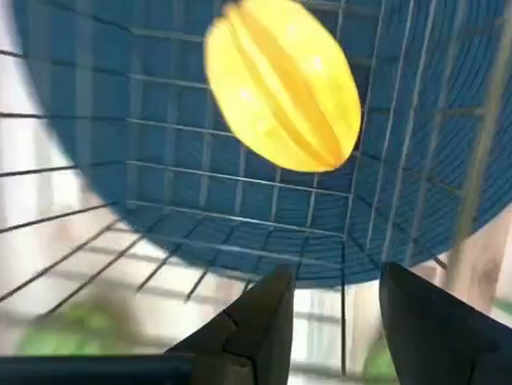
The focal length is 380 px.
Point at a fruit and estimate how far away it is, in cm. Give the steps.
Pixel: (286, 79)
Edge pixels: (222, 113), (346, 58)
Span in pixels = sqrt((346 - 222)^2 + (113 - 58)^2) = 136 px
Actual span: about 6.9 cm
Depth = focal length * actual span / span in pixels = 380 * 6.9 / 136 = 19.3 cm
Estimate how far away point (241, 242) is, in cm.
28.1
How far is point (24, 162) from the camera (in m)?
0.284
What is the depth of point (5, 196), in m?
0.292
